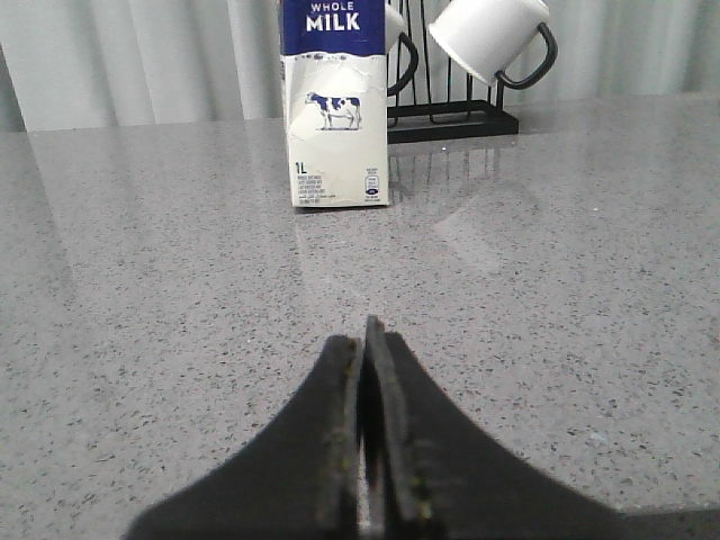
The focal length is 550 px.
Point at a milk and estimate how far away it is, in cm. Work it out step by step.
Position in the image: (331, 39)
Edges: (284, 104), (386, 101)
Span in the image = sqrt((386 - 284)**2 + (104 - 101)**2) = 102 px
Actual span ~ 7.2 cm
Distance = focal length * actual span / span in the image = 550 * 7.2 / 102 = 38.8 cm
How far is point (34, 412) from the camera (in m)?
0.235
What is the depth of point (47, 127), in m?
0.756
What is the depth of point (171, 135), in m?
0.700
